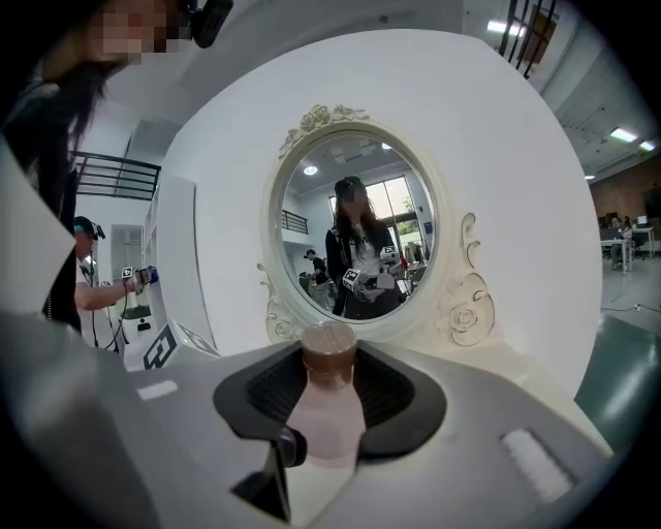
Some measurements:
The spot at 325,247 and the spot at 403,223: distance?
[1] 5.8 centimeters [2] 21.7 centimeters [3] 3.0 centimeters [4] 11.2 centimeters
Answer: 2
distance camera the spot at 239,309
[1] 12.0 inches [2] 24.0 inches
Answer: 2
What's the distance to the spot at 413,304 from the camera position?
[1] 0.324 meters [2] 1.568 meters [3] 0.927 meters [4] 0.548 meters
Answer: 1
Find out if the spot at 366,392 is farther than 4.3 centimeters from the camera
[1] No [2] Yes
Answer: 2
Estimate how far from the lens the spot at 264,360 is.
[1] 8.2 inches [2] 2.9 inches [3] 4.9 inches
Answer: 2
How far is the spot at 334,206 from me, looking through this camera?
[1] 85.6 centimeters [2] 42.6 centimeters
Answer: 2
